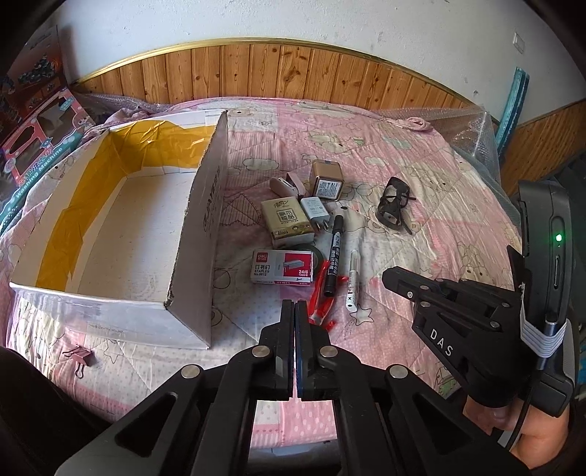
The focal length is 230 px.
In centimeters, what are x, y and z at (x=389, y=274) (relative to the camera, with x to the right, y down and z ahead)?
(8.4, 2.3, 18.3)

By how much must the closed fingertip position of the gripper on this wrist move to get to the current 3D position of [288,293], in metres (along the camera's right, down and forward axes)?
(-0.004, 0.017, 0.127)

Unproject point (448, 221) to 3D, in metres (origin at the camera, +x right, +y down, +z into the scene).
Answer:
(0.322, -0.055, 0.383)

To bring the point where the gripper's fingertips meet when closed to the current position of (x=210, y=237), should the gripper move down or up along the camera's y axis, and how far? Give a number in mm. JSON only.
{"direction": "up", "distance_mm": 47}

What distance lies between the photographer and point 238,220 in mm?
315

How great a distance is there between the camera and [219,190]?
28.6 cm

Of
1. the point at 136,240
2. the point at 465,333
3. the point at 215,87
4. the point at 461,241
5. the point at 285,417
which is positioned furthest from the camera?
the point at 215,87

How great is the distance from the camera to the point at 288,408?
7.12 inches

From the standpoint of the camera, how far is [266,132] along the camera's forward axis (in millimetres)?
490

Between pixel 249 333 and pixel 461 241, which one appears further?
pixel 461 241

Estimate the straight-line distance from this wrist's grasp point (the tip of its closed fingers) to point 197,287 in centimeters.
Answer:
9.4

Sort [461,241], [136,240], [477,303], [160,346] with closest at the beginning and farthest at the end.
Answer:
[477,303]
[160,346]
[136,240]
[461,241]

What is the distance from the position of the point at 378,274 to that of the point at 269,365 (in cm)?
24.7

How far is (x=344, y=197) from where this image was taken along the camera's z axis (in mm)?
372

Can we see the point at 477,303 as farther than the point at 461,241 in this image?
No

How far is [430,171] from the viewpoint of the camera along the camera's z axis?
0.494 metres

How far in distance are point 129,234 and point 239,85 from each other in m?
0.587

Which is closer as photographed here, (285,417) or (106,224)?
(285,417)

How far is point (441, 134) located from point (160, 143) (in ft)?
3.263

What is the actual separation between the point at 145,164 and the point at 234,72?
0.449 metres

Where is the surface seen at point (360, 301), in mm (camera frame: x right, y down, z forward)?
(83, 66, 261)

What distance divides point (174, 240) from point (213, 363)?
0.173 metres

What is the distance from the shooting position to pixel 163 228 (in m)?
0.292

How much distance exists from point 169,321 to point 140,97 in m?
0.822

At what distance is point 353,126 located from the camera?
588mm

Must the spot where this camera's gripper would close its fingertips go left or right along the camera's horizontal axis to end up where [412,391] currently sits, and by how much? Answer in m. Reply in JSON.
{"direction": "right", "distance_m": 0.037}

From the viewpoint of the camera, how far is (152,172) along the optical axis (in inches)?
13.87
